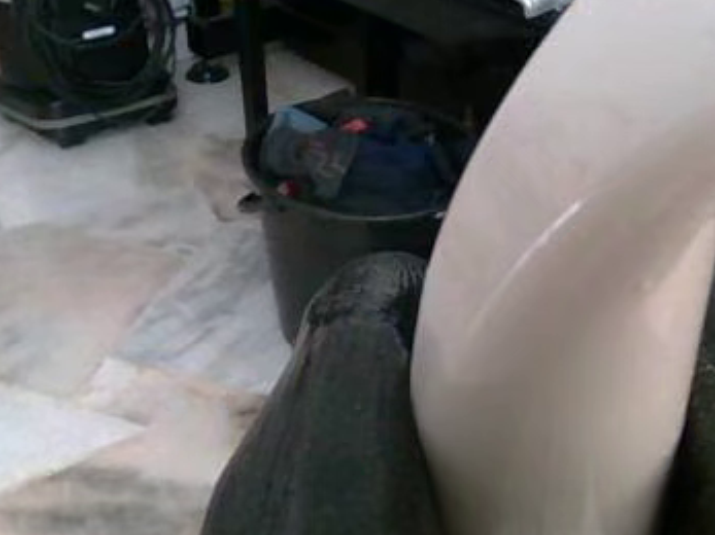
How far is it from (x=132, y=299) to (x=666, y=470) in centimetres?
115.8

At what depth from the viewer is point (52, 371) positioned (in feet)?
3.499

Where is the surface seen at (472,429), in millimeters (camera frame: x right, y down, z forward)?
(9, 12, 61)

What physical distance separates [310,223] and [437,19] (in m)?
0.278

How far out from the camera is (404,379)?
0.224 ft

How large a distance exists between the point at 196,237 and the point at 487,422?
49.10 inches

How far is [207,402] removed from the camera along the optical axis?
1.036 m

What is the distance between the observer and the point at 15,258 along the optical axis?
48.38 inches

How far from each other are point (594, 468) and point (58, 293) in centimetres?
119.6

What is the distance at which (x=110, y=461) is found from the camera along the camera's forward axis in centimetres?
96.5

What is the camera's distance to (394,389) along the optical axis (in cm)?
6.7

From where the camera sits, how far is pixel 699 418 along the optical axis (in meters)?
0.063

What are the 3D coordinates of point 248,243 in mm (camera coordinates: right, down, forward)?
(-162, -39, 1271)

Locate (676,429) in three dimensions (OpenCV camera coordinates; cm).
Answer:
(2.5, 1.3, 6.2)

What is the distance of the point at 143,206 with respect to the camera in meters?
1.333

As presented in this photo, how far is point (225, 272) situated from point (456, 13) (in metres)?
0.517

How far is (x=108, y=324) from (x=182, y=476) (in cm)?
27.6

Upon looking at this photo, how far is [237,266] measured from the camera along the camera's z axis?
4.049ft
